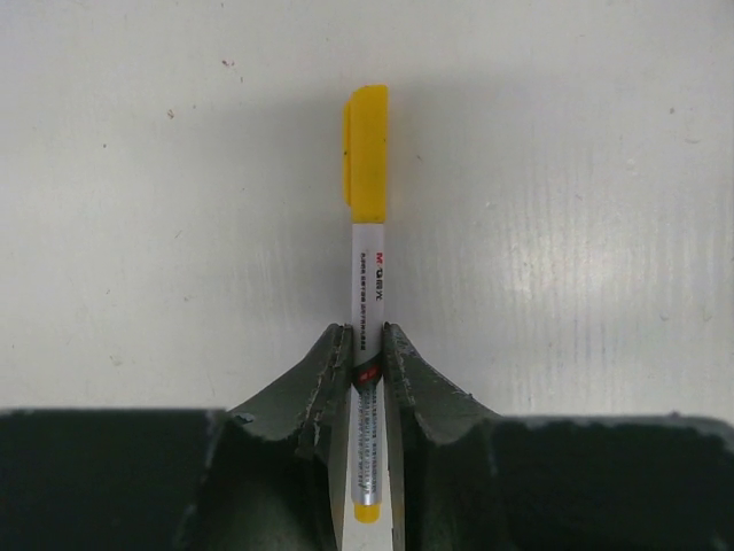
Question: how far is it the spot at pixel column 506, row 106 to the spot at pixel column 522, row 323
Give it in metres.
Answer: 0.070 m

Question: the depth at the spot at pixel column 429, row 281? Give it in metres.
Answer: 0.153 m

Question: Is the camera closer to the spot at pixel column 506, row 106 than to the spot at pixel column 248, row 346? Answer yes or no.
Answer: yes

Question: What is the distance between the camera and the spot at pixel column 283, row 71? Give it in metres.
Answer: 0.152 m

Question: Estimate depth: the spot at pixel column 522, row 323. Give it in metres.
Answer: 0.149 m

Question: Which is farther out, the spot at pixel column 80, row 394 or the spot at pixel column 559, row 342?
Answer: the spot at pixel column 80, row 394

